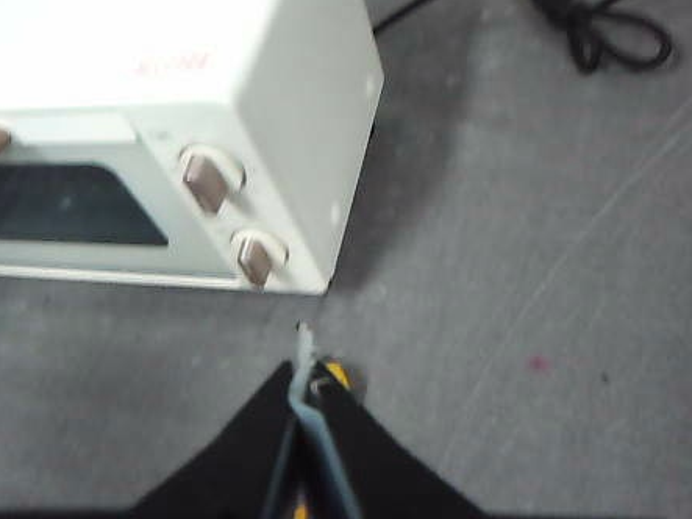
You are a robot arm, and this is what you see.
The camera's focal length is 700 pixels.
Question: ok so pixel <224, 136> and pixel <410, 279>, which one is further away from the camera in this shot
Answer: pixel <410, 279>

Question: How far is pixel <674, 508> from where the picture was taken, in cm? Just the number.
Answer: 37.0

Question: Which one is more in the foreground, pixel <252, 64> or pixel <639, 390>?
Answer: pixel <252, 64>

